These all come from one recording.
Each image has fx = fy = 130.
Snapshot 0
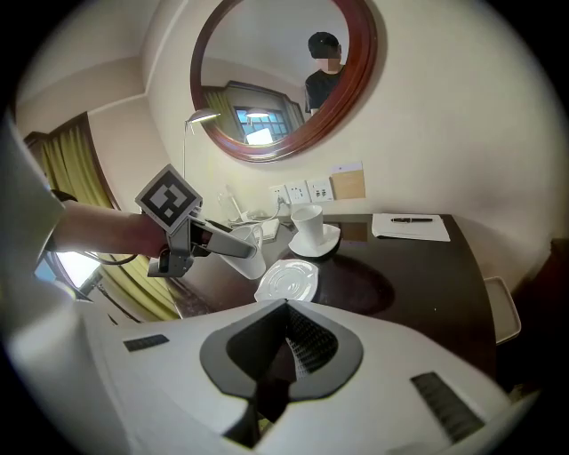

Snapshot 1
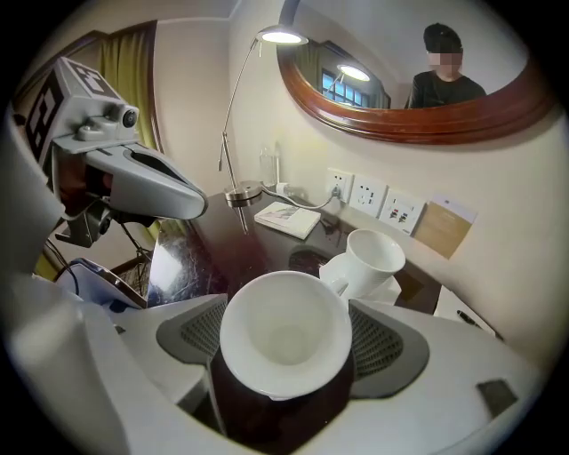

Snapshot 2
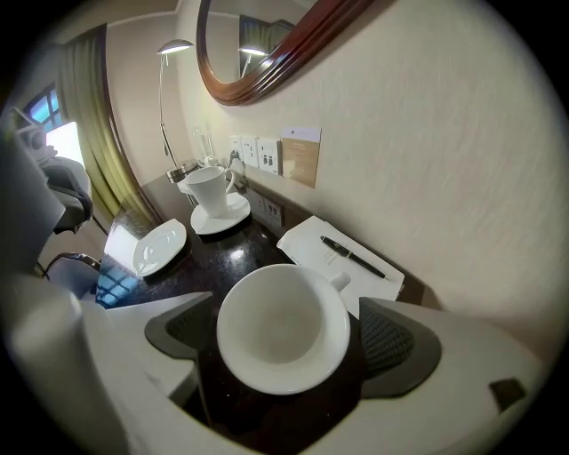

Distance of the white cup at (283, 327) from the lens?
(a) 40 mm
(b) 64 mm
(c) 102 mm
c
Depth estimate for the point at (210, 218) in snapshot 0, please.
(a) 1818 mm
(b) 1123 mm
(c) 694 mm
b
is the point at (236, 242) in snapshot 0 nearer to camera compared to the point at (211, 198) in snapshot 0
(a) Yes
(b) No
a
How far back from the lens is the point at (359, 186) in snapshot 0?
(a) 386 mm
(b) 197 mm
a
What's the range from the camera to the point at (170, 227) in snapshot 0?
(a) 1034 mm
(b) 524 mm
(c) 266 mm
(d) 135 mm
d
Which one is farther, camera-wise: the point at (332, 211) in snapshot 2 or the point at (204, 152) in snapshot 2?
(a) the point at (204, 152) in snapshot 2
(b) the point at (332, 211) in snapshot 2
a
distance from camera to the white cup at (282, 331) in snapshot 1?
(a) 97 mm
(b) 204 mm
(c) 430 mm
a
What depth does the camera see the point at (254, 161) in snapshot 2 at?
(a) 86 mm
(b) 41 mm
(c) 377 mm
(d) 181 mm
c
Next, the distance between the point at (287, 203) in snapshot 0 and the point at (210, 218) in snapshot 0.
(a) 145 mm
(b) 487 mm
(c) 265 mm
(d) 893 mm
d
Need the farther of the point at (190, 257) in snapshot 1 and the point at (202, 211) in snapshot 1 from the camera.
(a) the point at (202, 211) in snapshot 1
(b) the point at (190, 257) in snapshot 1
b
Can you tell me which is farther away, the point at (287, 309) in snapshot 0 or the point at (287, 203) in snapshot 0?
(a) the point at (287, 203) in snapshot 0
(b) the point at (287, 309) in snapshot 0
a
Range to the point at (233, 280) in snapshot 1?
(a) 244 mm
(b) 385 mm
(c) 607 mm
a
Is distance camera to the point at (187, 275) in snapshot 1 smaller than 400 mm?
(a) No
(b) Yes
b
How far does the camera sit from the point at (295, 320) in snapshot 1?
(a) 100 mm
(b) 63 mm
a
